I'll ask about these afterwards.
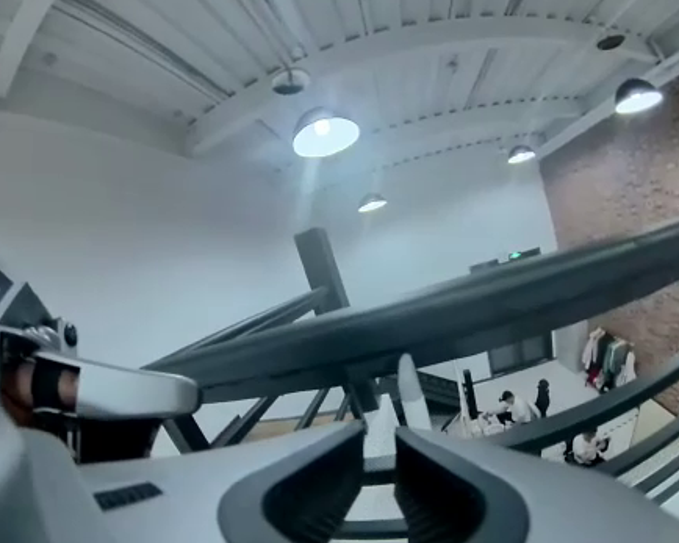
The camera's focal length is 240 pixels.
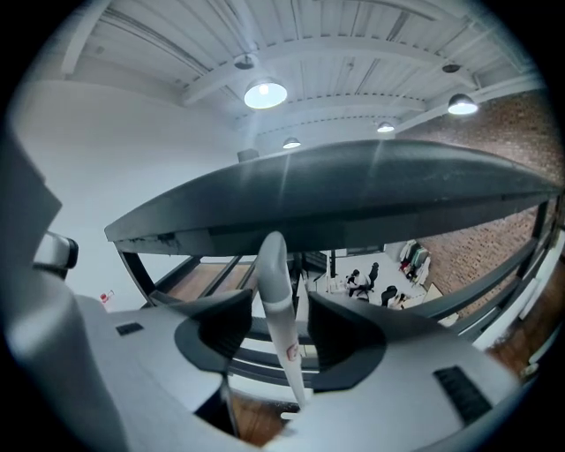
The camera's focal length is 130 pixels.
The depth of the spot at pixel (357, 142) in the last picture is 0.06 metres.
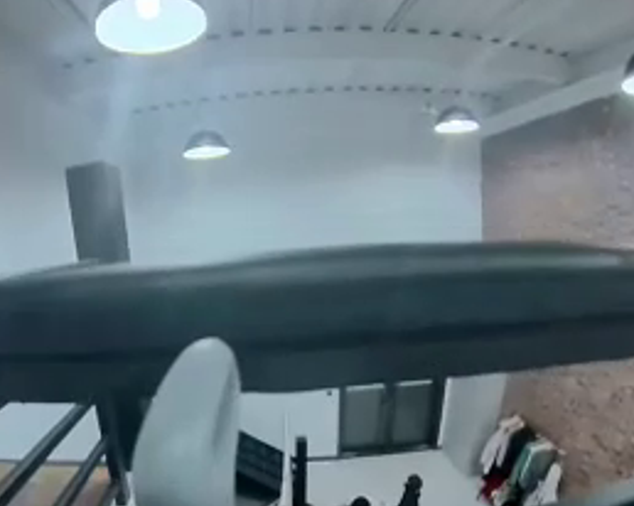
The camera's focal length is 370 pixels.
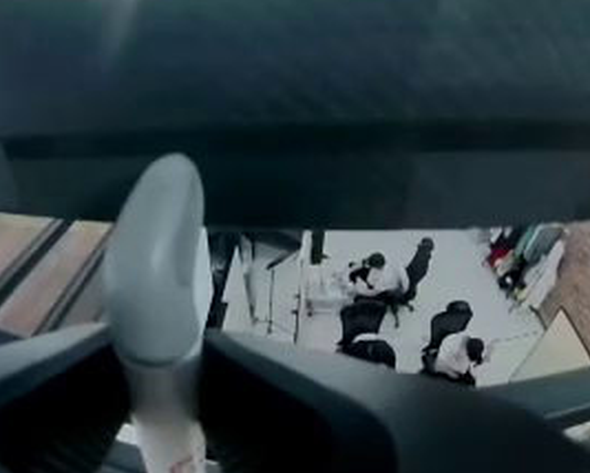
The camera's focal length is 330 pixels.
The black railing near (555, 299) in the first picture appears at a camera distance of 0.16 metres.
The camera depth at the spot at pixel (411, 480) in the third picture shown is 4.00 metres.
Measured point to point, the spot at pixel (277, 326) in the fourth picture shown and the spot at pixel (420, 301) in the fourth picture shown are 2.24 metres apart.
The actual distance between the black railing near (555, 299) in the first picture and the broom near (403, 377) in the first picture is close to 0.16 metres.
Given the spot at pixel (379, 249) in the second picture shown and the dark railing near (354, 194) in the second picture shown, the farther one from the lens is the spot at pixel (379, 249) in the second picture shown.
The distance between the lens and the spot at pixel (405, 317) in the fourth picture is 5.08 metres.
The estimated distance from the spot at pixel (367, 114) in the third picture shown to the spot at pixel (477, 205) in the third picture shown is 2.29 metres.
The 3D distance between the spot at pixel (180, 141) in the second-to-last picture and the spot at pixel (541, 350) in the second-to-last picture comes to 5.54 metres.
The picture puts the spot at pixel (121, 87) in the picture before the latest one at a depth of 4.09 metres.
